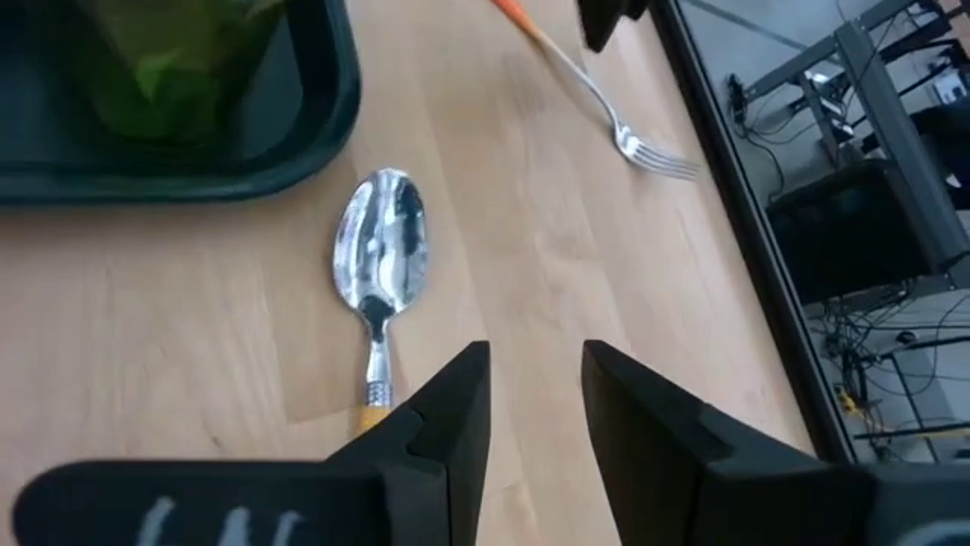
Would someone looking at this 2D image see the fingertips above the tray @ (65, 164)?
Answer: No
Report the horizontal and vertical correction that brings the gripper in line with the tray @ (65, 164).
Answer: Left 148 mm; up 34 mm
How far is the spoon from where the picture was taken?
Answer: Approximately 196 mm
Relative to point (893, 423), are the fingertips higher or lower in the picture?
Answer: Higher
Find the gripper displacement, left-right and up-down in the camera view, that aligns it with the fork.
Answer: Right 97 mm; up 15 mm
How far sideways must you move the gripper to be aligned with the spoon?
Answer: Left 52 mm
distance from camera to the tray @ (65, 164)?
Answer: Approximately 159 mm
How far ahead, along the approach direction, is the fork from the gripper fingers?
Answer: Approximately 253 mm
